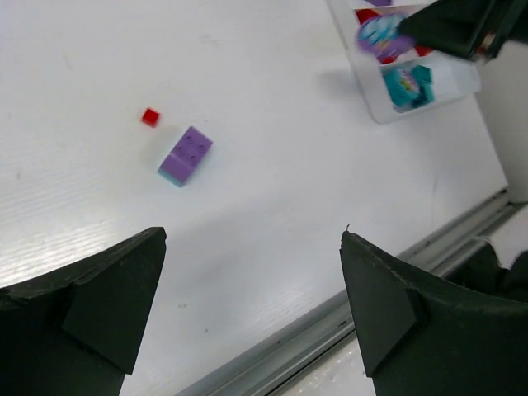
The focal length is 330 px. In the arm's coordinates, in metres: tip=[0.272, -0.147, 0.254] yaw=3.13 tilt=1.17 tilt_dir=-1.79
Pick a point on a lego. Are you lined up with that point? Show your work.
Lego: pixel (151, 117)
Going straight down, the gripper lands at: (163, 261)
Error right in the image: about -0.030 m
Error up in the image: about 0.161 m
Image right, in the arm's axes = (cos(yaw), sin(yaw)) = (cos(3.13), sin(3.13)) = (-1.000, 0.012)
Image up, in the arm's axes = (-sin(yaw), cos(yaw)) = (-0.012, -1.000)
Move = error right * image right + error up * image up = -0.030 * (-1.000, 0.012) + 0.161 * (-0.012, -1.000) = (0.028, -0.161) m
Goal = tip + move = (0.272, -0.147) + (0.028, -0.161) = (0.300, -0.308) m
Length of the move = sqrt(0.028^2 + (-0.161)^2) = 0.163 m
Lined up (within 0.02 m)? 0.163 >= 0.02, so no
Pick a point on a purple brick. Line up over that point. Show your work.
Purple brick: pixel (184, 158)
Going straight down, the gripper lands at: (163, 261)
Error right in the image: about 0.006 m
Error up in the image: about 0.107 m
Image right, in the arm's axes = (cos(yaw), sin(yaw)) = (cos(3.13), sin(3.13)) = (-1.000, 0.012)
Image up, in the arm's axes = (-sin(yaw), cos(yaw)) = (-0.012, -1.000)
Move = error right * image right + error up * image up = 0.006 * (-1.000, 0.012) + 0.107 * (-0.012, -1.000) = (-0.007, -0.107) m
Goal = tip + move = (0.272, -0.147) + (-0.007, -0.107) = (0.265, -0.254) m
Length of the move = sqrt((-0.007)^2 + (-0.107)^2) = 0.107 m
Lined up before moving (within 0.02 m)? 0.107 >= 0.02, so no
